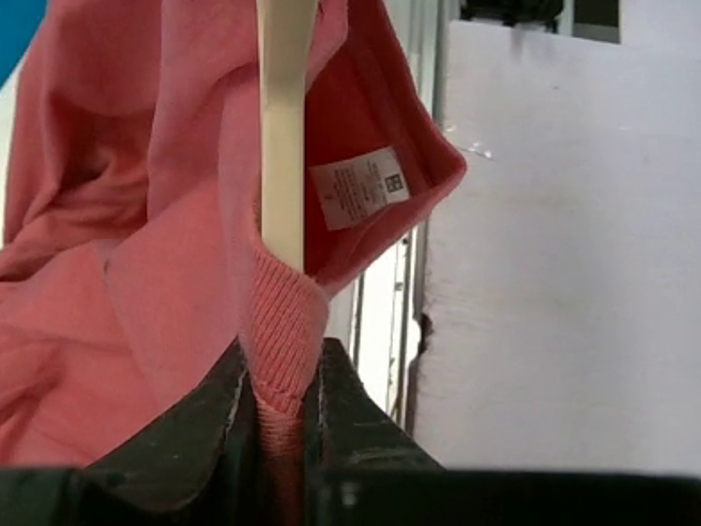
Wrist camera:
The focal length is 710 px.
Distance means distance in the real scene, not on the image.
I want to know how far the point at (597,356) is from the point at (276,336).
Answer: 37.8 centimeters
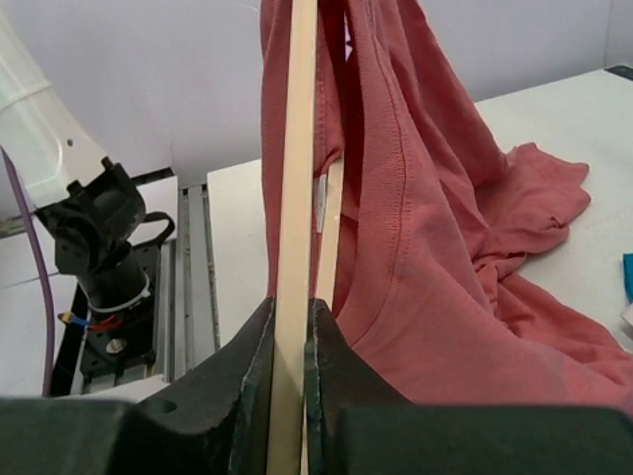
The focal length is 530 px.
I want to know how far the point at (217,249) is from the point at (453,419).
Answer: 60.8 centimeters
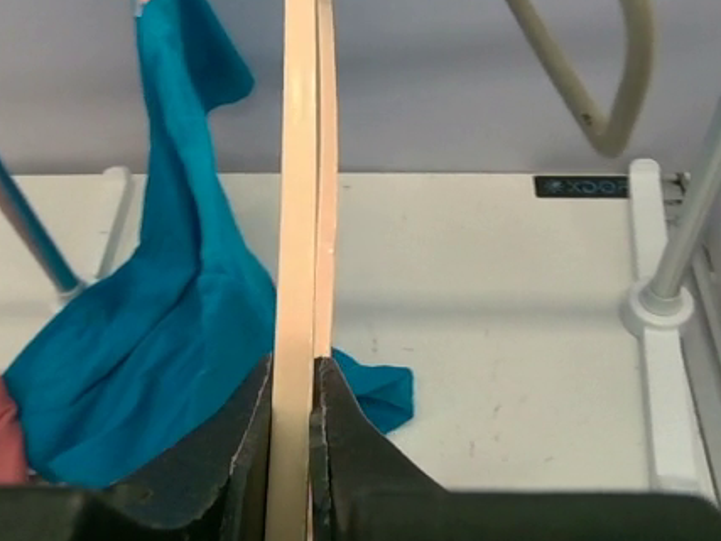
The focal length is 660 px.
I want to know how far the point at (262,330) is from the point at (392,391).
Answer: 25.0 centimeters
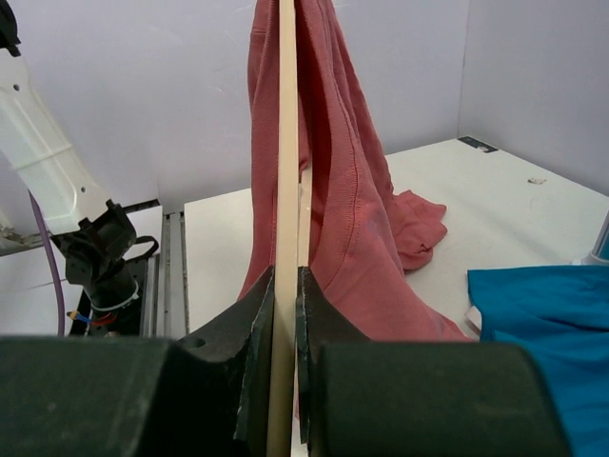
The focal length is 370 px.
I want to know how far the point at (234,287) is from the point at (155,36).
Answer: 47.5 centimeters
